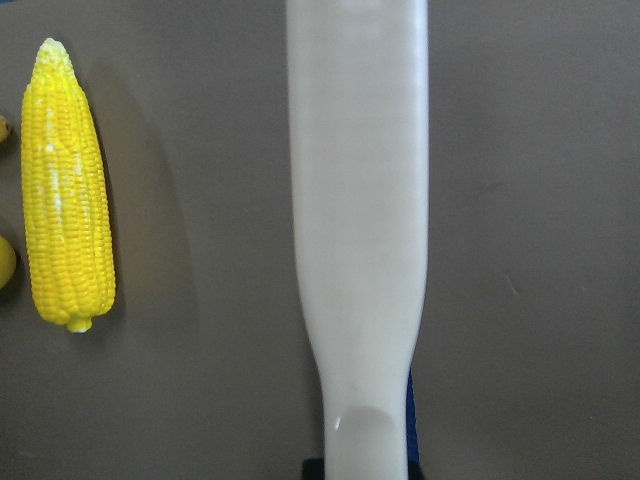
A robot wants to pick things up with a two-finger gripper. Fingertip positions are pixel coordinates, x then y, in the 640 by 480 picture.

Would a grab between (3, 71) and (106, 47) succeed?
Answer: No

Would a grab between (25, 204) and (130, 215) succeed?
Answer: Yes

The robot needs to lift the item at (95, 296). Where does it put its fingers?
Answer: [[14, 170], [134, 183]]

